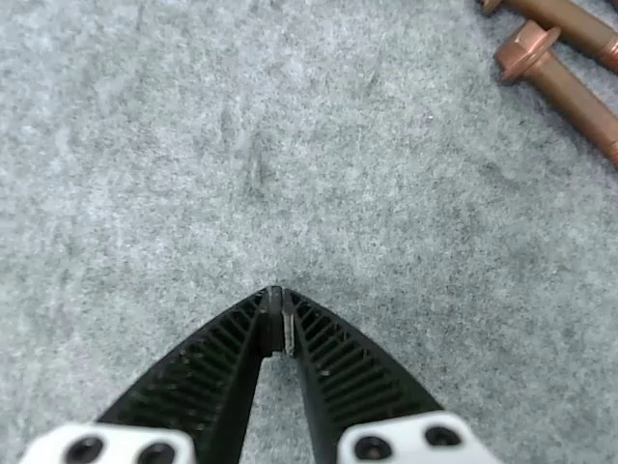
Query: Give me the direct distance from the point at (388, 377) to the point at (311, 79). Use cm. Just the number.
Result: 9.7
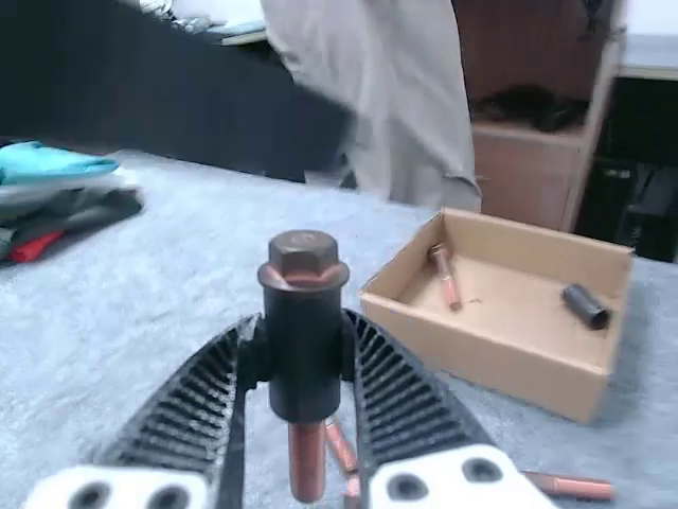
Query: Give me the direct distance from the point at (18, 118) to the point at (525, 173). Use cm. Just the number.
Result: 114.5
